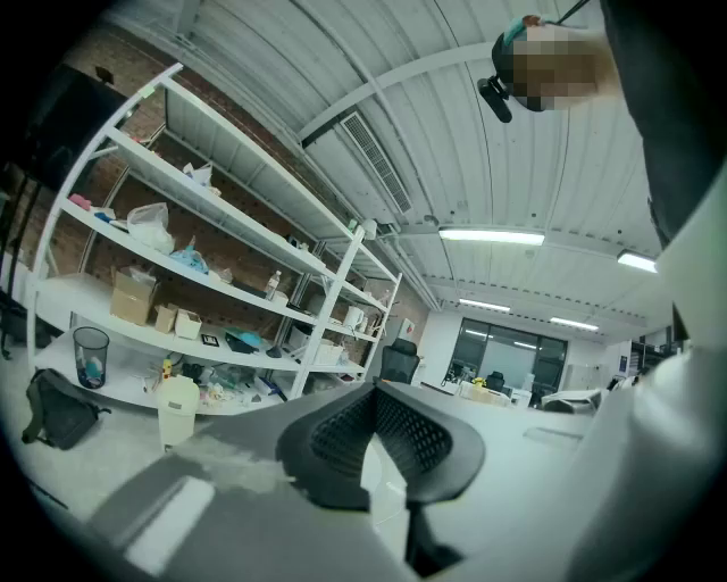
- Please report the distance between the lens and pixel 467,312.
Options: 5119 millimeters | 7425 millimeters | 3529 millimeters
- 5119 millimeters
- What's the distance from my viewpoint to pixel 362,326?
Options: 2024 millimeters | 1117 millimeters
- 2024 millimeters
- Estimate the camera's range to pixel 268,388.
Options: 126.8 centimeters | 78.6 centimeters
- 126.8 centimeters
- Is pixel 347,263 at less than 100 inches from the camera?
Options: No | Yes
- Yes
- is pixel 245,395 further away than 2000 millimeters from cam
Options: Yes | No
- No
